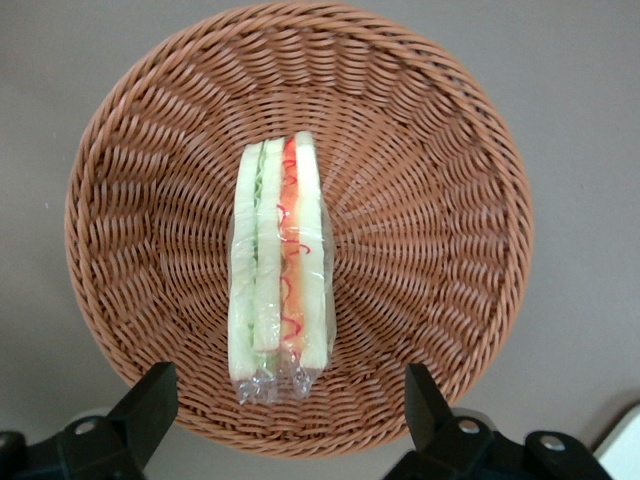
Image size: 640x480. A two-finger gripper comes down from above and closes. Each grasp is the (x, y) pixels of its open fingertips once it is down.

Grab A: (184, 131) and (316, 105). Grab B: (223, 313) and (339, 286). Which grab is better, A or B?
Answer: B

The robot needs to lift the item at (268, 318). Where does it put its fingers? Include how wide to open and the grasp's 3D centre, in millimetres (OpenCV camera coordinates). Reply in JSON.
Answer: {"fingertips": [[215, 302], [344, 277]], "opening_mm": 69, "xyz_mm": [-23, 23, 203]}

